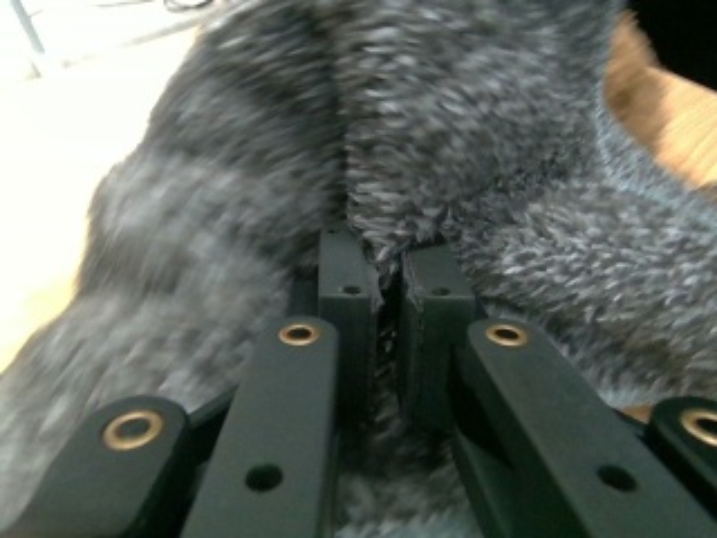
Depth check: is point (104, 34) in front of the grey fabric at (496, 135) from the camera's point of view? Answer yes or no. no
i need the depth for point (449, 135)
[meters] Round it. 0.10 m
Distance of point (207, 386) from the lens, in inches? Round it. 4 in
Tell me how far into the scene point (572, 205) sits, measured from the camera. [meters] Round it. 0.12 m
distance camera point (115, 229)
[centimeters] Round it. 11 cm
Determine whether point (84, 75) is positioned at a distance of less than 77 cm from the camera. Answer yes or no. yes
